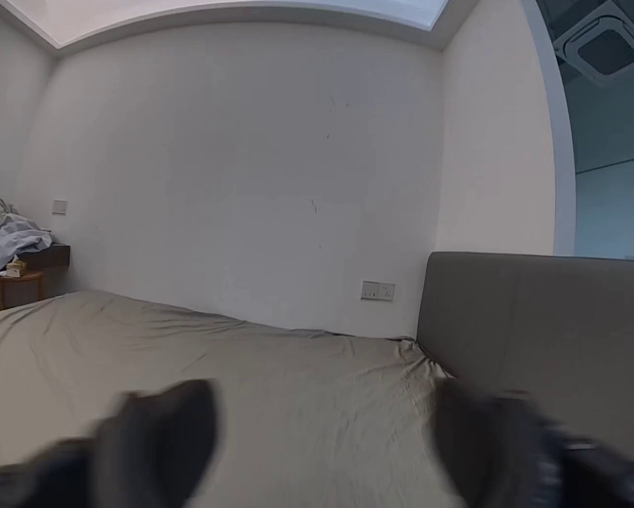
[request] Is the point at (335,490) farther from the camera than the point at (267,100)? Reply YES or NO.
[reply] NO
[request] Find the distance between the point at (435,127) and the camera.
[reply] approximately 1.42 m
[request] Does the point at (465,150) fall at a range of less than 0.8 m from the camera? Reply YES or NO.
[reply] NO
[request] Compute the depth of the point at (326,114) in camera coordinates.
[reply] approximately 1.41 m
[request] Between the point at (435,127) and the point at (162,124), what's the distance?
[reply] approximately 1.63 m
[request] How far away from the viewer does the point at (405,155) sit?
[reply] approximately 1.42 m
